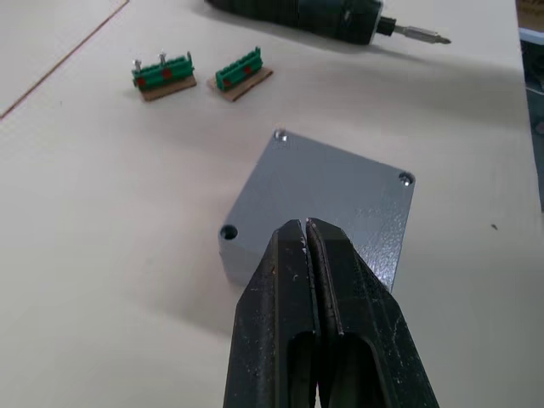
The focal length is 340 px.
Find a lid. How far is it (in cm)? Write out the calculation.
Pixel: (327, 200)
Edges: (235, 201), (402, 239)
Size in pixels = √((402 - 235)² + (239 - 201)²) = 171 px
True size ≈ 7.8 cm
Depth = focal length × true size / size in pixels = 340 × 7.8 / 171 = 15.5 cm
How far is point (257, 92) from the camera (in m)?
0.28
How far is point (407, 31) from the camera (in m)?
0.31
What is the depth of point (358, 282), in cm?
6.7
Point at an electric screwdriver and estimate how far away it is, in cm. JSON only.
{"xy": [314, 13], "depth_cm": 30.4}
